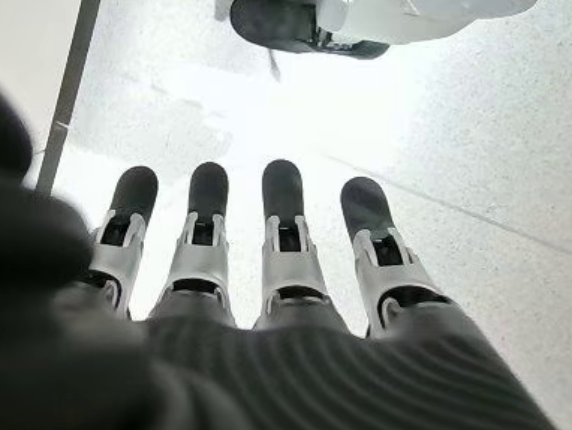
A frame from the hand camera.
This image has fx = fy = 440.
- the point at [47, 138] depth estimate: 51.6 cm
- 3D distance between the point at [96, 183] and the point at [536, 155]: 53.9 cm
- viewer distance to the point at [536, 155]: 57.0 cm
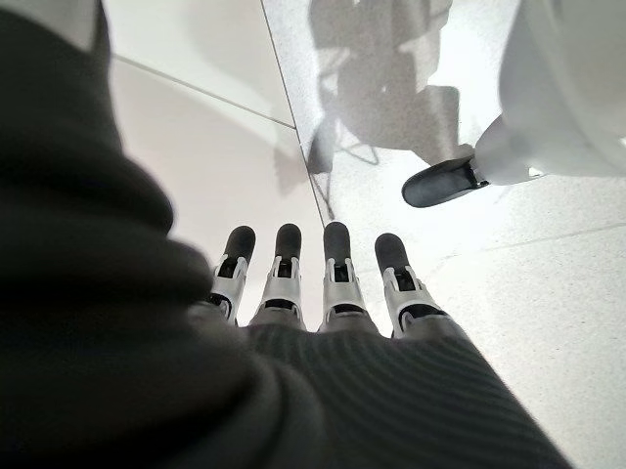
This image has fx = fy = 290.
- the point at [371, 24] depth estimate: 49.0 cm
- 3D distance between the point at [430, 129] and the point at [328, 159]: 18.3 cm
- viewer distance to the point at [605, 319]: 46.2 cm
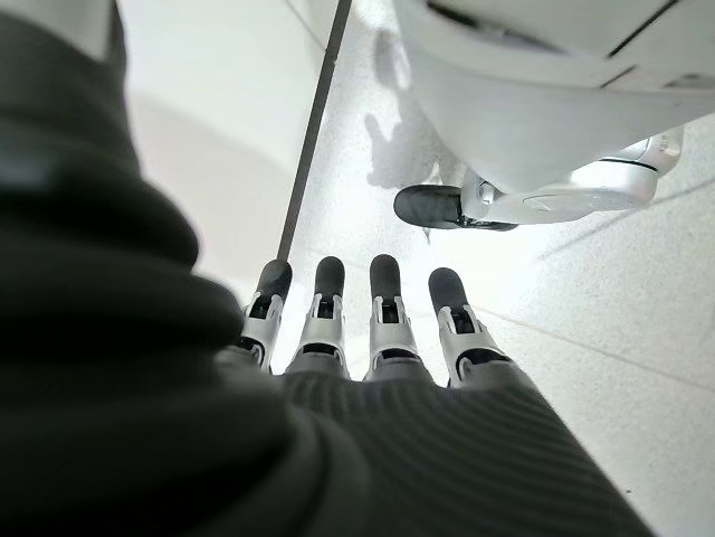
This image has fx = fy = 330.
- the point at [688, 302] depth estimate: 43.9 cm
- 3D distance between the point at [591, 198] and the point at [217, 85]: 33.6 cm
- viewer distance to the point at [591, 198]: 21.3 cm
